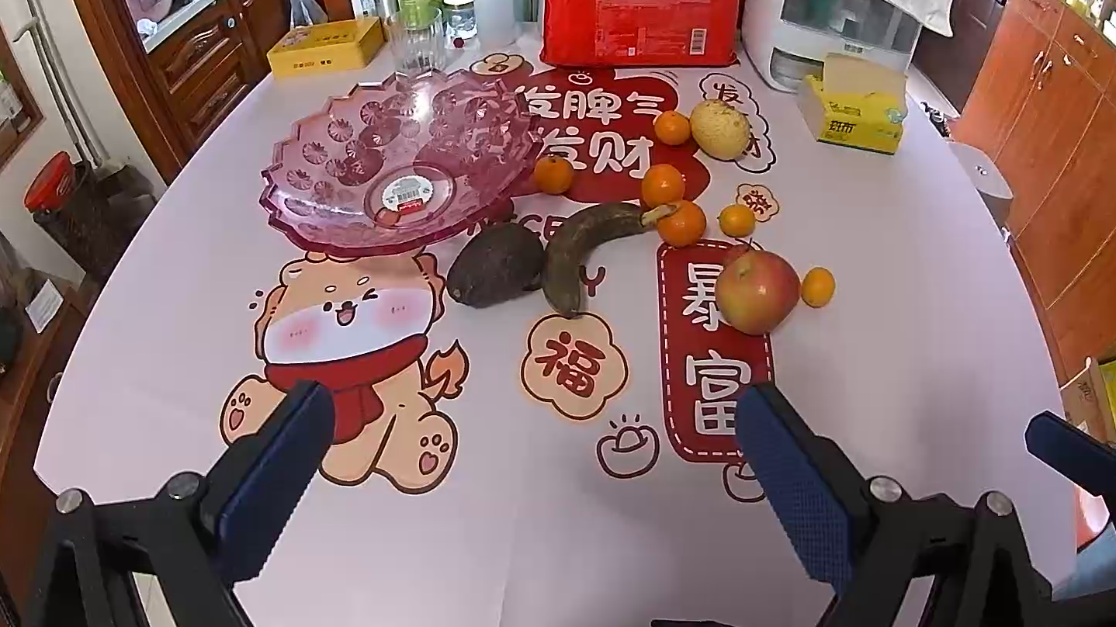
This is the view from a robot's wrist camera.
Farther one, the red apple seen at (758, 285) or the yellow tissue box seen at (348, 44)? The yellow tissue box
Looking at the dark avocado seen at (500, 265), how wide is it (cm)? Roughly 5.8cm
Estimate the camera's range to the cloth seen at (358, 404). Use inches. Roughly 13.4in
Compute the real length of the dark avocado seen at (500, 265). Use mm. Roughly 82mm
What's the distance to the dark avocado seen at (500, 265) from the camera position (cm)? Roughly 36.8cm
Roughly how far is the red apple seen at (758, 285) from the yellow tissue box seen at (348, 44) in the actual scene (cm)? Roughly 65.1cm
